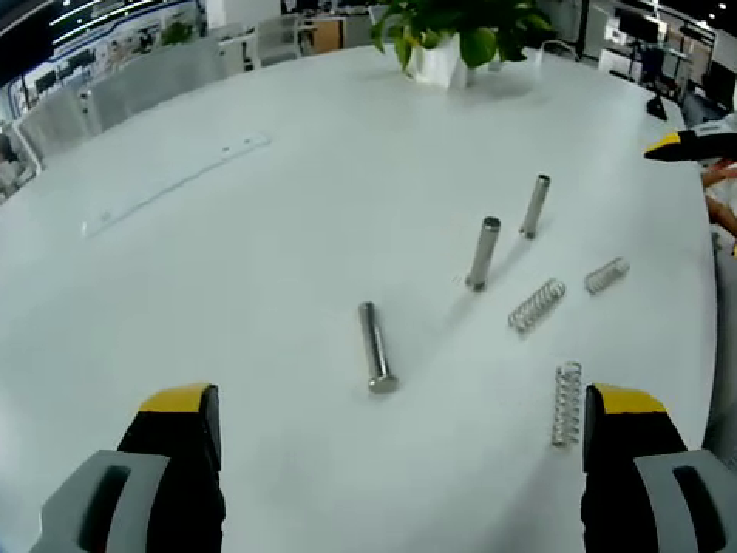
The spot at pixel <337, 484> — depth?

14.4 cm

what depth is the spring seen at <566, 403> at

16.1 cm

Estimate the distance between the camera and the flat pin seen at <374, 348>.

19.0 cm

